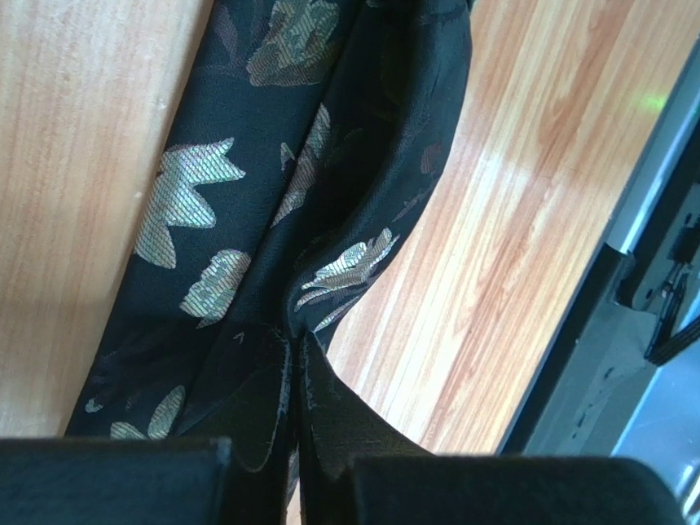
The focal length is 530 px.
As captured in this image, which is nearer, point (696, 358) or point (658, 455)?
point (696, 358)

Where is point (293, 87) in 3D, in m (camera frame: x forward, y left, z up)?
(0.118, 0.013, 0.039)

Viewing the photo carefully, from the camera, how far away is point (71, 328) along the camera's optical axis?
4.37 inches

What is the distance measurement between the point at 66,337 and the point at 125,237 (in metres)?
0.03

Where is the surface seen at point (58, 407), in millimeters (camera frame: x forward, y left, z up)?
(116, 68, -34)

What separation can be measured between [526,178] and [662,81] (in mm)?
86

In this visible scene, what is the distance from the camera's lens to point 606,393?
0.32m

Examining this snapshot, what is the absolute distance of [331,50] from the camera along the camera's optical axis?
0.12 meters

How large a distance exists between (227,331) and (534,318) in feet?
0.52

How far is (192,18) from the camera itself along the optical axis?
4.07 inches

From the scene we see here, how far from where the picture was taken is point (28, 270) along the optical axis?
0.331 feet

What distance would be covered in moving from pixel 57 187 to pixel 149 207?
0.02 metres

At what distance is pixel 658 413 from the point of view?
0.41 m

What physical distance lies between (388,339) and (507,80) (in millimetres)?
91

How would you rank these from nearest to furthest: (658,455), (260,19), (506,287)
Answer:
(260,19)
(506,287)
(658,455)

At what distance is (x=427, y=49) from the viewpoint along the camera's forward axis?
120 millimetres

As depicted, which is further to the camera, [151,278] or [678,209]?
[678,209]

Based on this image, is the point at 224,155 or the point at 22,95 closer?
the point at 22,95

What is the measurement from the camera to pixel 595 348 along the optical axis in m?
0.29

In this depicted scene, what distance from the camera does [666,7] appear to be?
0.21m

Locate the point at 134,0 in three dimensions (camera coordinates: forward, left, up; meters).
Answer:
(0.095, 0.040, 0.049)

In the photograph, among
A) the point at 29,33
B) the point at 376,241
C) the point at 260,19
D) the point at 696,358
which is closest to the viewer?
the point at 29,33

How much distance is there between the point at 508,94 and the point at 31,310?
0.15m
